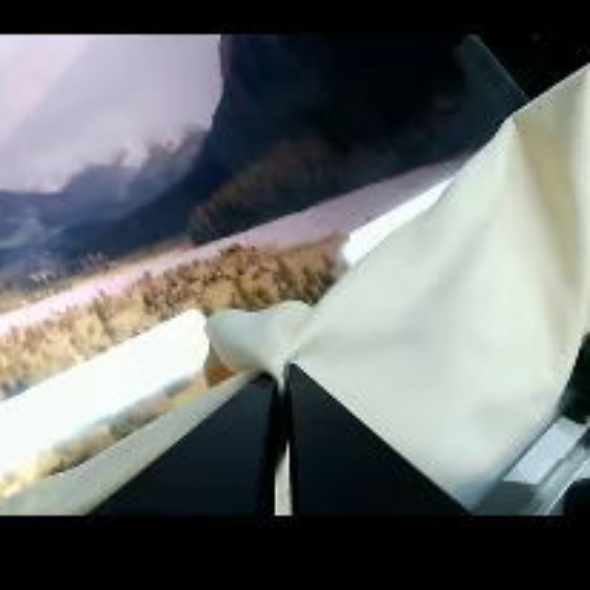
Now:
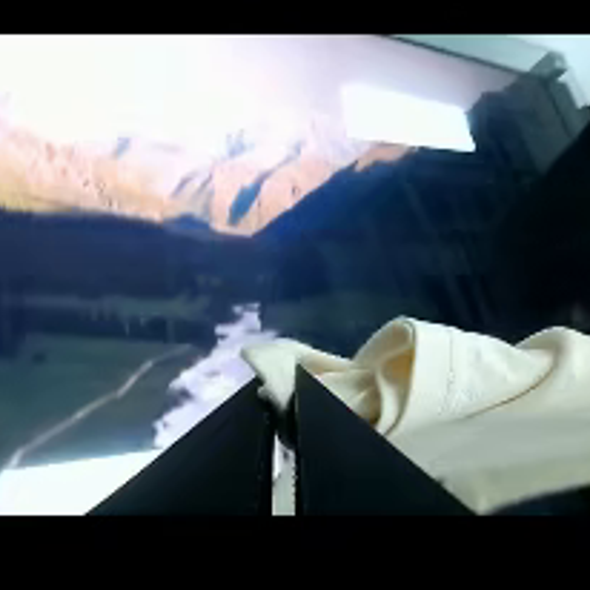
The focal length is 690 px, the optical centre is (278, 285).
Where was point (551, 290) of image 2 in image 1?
[337, 83]
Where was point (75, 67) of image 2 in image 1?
out of view
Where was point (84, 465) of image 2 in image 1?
out of view
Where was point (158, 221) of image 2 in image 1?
out of view
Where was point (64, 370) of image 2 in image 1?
out of view
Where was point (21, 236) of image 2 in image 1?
out of view
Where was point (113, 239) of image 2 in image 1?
out of view
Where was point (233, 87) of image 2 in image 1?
out of view
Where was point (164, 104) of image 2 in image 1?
out of view
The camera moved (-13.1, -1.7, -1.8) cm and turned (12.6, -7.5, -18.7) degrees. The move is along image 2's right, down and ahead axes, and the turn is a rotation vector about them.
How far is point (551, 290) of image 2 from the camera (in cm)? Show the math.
In image 1: (337, 83)
Lens distortion: small
Without the rotation = (337, 83) rotated by (-12.6, 7.5, 18.7) degrees = (462, 278)
Parallax in x = 462 - 551 = -89 px
Pixels from centre = 462 - 278 = 184 px
Depth = (focal length * move right - pixels from centre * move ahead) / parallax = (690 * (-13.1) - 184 * (-1.8)) / (-89) = (-9039 - (-331.2)) / (-89) = -8707.8 / (-89) = 97.8 cm
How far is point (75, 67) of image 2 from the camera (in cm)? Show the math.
In image 1: out of view, so can't triangulate
Depth by eye: about 74.2 cm
